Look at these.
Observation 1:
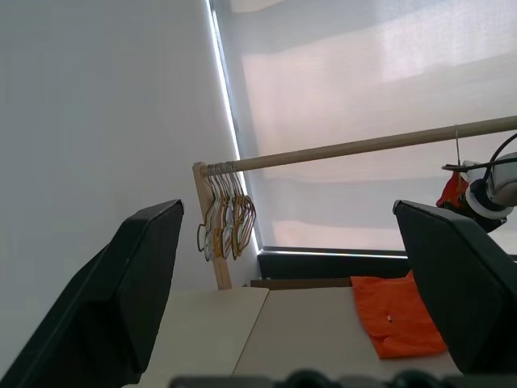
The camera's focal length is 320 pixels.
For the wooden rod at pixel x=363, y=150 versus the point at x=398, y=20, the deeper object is the point at x=398, y=20.
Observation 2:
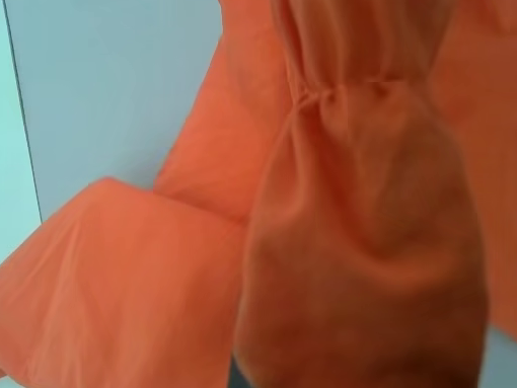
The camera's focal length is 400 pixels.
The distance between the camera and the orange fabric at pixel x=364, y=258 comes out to 85 mm.
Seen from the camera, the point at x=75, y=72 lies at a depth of 251 mm.
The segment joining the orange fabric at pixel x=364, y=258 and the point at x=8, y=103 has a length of 261 mm.
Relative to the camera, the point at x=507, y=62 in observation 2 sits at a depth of 184 mm.
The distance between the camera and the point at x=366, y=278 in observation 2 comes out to 83 mm.
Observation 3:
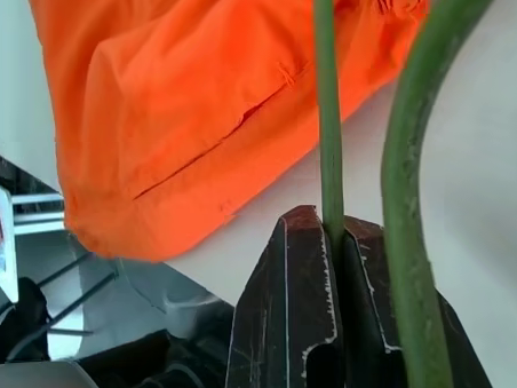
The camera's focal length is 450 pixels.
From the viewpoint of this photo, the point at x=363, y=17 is 134 mm away.
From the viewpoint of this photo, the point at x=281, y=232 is 77 mm away.
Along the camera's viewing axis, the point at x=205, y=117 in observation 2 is 205 mm out.
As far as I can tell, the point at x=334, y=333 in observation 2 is 84 mm from the camera.
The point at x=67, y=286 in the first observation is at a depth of 65 mm.
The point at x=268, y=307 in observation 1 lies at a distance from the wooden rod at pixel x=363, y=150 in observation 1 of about 404 mm.
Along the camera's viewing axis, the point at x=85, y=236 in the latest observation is 315 mm out.
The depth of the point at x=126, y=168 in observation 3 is 256 mm.
